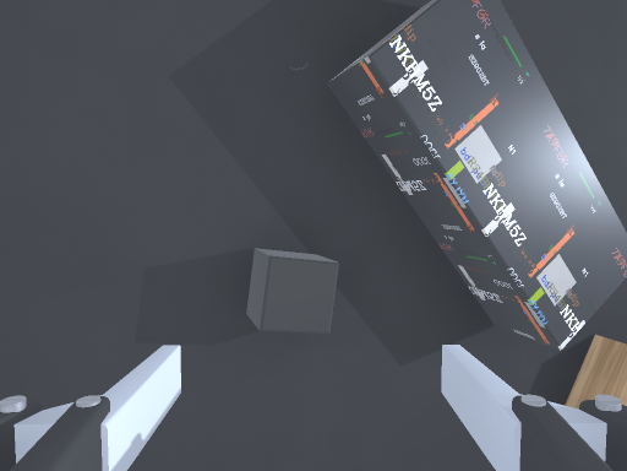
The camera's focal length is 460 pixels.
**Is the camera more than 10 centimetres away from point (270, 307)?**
yes

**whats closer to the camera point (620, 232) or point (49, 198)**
point (49, 198)

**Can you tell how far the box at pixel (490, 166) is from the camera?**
19.7 centimetres

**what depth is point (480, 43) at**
19.1 centimetres

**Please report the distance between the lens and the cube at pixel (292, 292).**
18.9 centimetres

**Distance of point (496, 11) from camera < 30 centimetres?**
yes

